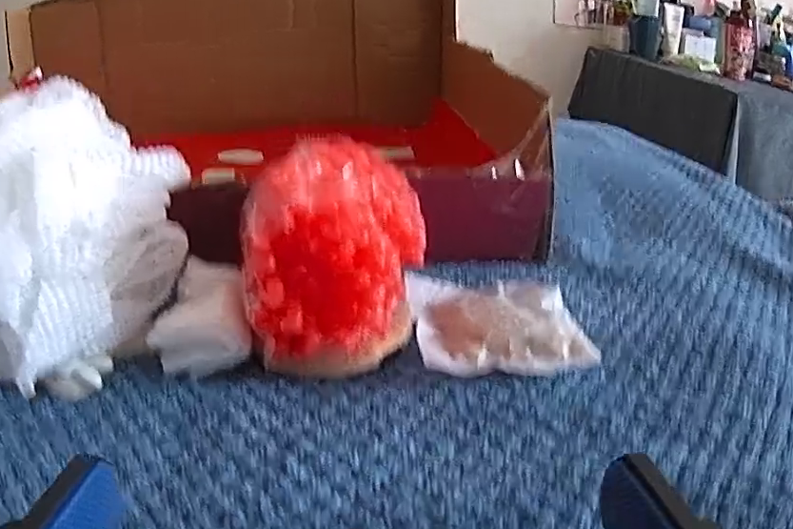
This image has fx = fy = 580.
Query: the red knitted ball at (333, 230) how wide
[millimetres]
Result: Approximately 51 mm
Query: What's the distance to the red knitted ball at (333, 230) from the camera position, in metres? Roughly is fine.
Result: Approximately 0.15 m
